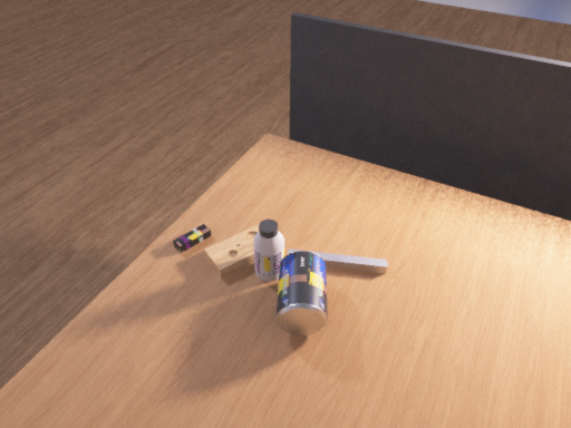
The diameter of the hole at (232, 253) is 1.9 cm.
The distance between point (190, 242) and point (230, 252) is 7.7 cm.
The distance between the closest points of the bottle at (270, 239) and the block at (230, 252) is 0.6 cm.
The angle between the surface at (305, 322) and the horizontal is 90°.
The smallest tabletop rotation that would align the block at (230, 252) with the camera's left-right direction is 35°.
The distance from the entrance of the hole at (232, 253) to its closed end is 0.5 cm.
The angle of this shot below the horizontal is 42°.
